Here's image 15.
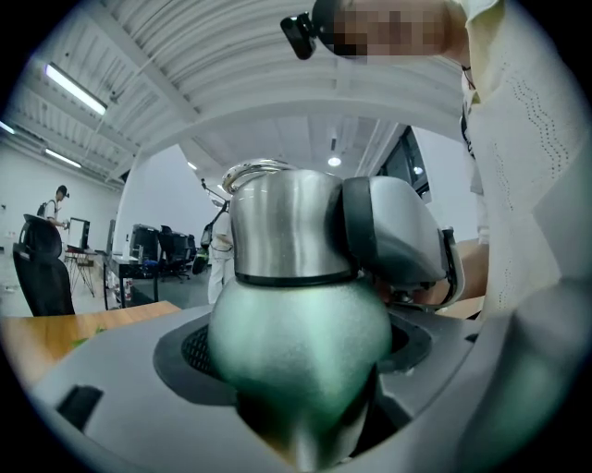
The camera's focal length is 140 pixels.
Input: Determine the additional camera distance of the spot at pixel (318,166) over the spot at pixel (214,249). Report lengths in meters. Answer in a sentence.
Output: It's 2.431 metres farther away.
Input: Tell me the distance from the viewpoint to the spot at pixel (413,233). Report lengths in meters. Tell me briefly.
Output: About 0.049 metres.
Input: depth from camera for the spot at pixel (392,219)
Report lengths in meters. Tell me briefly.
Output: Depth: 0.049 metres.
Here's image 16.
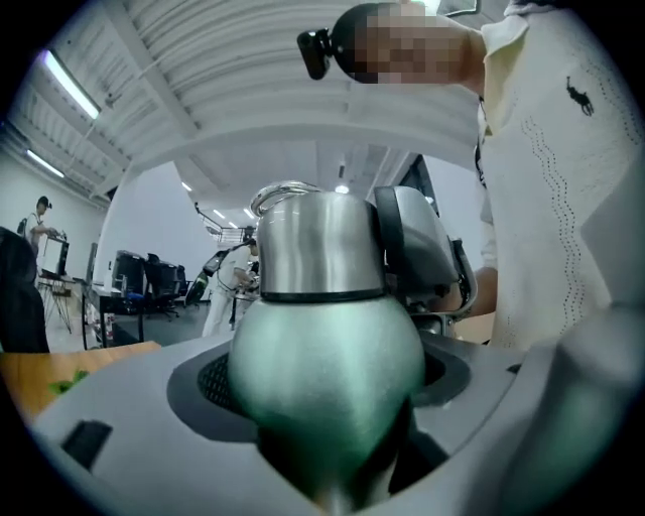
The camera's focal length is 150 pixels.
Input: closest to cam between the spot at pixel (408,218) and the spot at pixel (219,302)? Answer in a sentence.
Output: It's the spot at pixel (408,218).
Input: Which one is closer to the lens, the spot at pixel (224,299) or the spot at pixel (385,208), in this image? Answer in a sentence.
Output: I'd say the spot at pixel (385,208).
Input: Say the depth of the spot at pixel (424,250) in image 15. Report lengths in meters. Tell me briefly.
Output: Maybe 0.049 metres.
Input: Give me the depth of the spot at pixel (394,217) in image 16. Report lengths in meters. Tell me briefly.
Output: 0.064 metres, roughly.
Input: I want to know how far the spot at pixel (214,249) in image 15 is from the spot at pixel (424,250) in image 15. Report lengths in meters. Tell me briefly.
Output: Approximately 1.383 metres.
